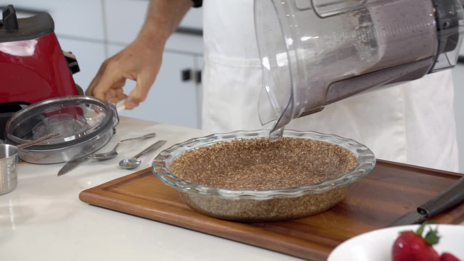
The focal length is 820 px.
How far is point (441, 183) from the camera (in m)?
1.023
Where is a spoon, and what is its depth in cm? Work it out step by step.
Pixel: (114, 151)
Endpoints: (89, 158), (155, 133)
Apparent span = sqrt((155 - 89)^2 + (158 - 133)^2) = 71 px
Physical span ≈ 10.0 cm
Depth = focal length * physical span / apparent span = 820 * 10.0 / 71 = 115.5 cm
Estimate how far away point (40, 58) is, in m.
1.231
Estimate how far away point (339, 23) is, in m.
0.938
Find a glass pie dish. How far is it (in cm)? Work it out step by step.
Pixel: (263, 198)
Endpoints: (165, 183), (373, 167)
Apparent span = sqrt((373 - 165)^2 + (183 - 167)^2) = 209 px
Physical span ≈ 23.8 cm
Depth = focal length * physical span / apparent span = 820 * 23.8 / 209 = 93.4 cm
